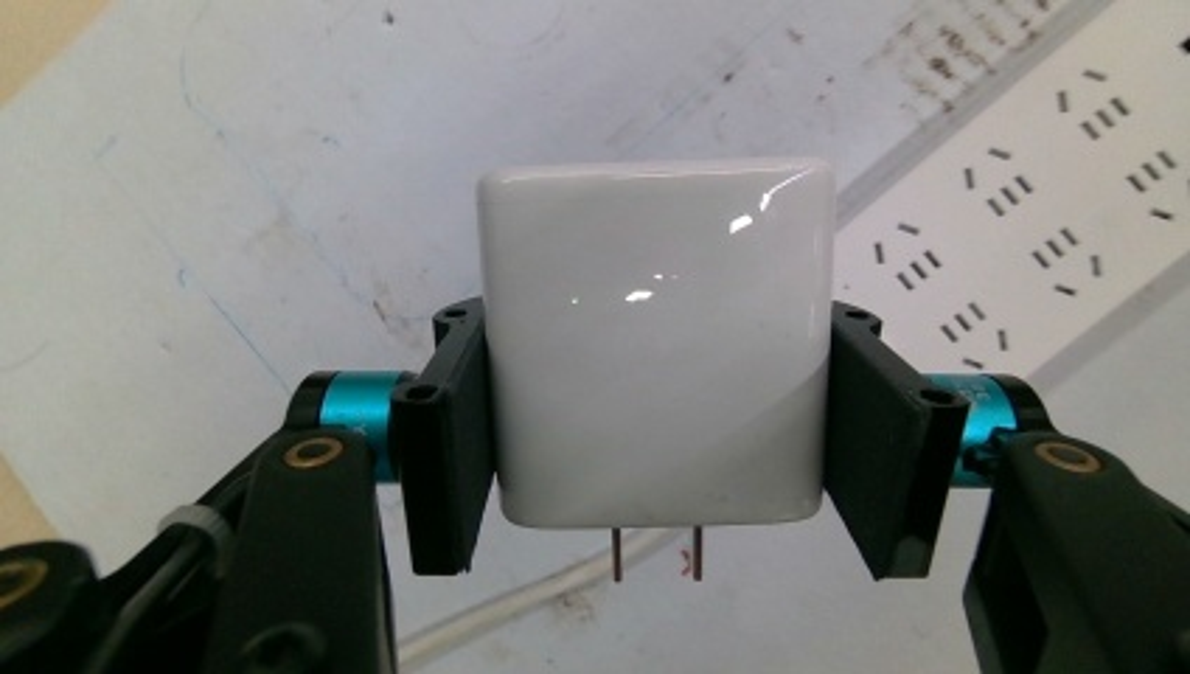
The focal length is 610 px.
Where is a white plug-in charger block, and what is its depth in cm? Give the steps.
Position in the image: (658, 259)
Opposite edges: (655, 163), (667, 522)
Apparent span = sqrt((667 - 655)**2 + (522 - 163)**2) = 359 px
Actual span ~ 5.3 cm
Distance from the camera = focal length * actual span / apparent span = 610 * 5.3 / 359 = 9.0 cm
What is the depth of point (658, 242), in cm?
8.5
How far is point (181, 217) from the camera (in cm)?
27.5
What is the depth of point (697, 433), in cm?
9.0
